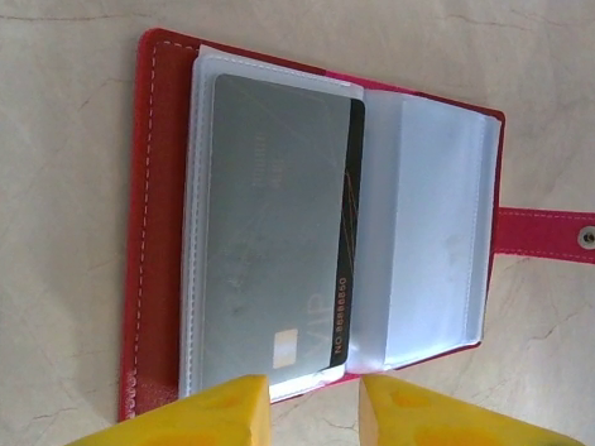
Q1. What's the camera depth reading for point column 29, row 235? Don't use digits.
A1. One hundred eleven millimetres

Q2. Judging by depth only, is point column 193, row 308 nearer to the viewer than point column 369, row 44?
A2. Yes

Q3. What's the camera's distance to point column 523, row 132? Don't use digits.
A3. Two hundred thirty-one millimetres

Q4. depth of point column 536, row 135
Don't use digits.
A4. Two hundred thirty-nine millimetres

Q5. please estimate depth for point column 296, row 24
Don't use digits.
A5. One hundred forty-eight millimetres

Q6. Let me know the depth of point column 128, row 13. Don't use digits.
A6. One hundred eighteen millimetres

